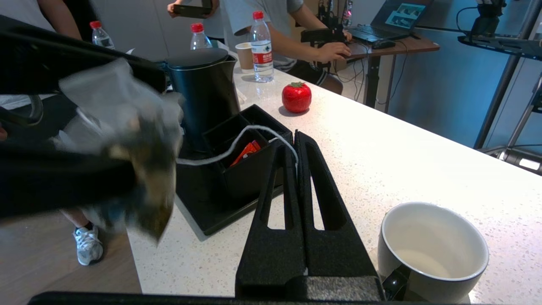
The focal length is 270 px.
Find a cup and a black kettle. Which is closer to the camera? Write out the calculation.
Cup: at (243, 48), depth ~ 98.8 cm
Black kettle: at (200, 70), depth ~ 49.5 cm
Compare the depths: 49.5 < 98.8
Answer: black kettle
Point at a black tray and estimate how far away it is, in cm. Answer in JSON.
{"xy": [238, 179], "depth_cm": 41.7}
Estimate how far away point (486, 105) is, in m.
1.39
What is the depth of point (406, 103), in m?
1.75
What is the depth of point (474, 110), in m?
1.44
